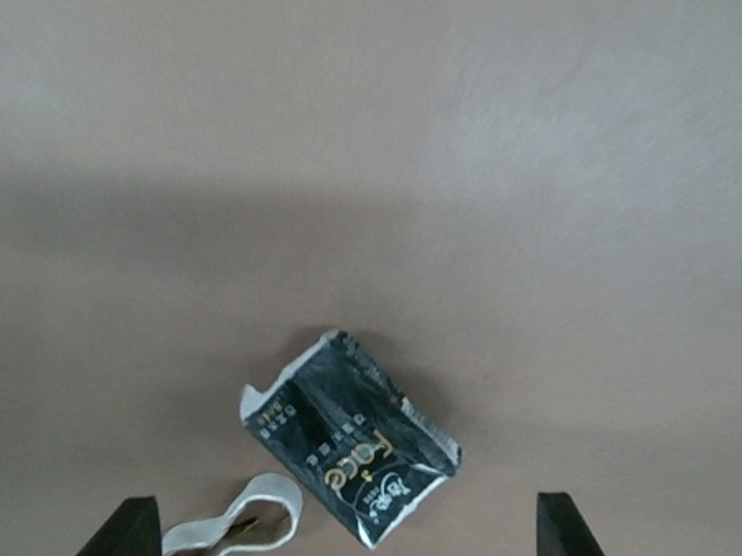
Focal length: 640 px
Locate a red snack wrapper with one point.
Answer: no red snack wrapper visible
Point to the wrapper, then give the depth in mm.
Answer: x=350, y=439, 232 millimeters
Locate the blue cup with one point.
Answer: not found
